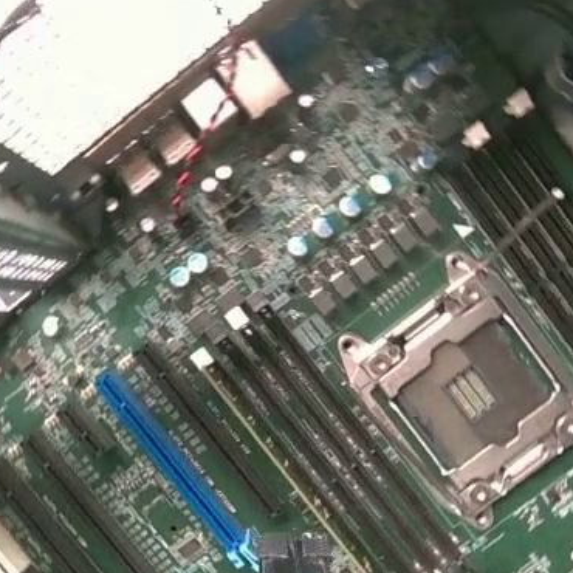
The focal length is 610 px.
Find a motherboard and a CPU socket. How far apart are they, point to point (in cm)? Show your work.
Motherboard: pixel (392, 343), depth ≈ 25.3 cm
CPU socket: pixel (466, 387), depth ≈ 25.5 cm
Gap in the image plane ≈ 3.7 cm
Depth gap = 25.5 - 25.3 = 0.2 cm
Distance = sqrt(gap in the image plane^2 + depth gap^2) = sqrt(3.7^2 + 0.2^2) = 3.7 cm
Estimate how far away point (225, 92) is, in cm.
22.1
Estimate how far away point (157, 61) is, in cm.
19.2
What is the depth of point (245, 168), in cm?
25.1
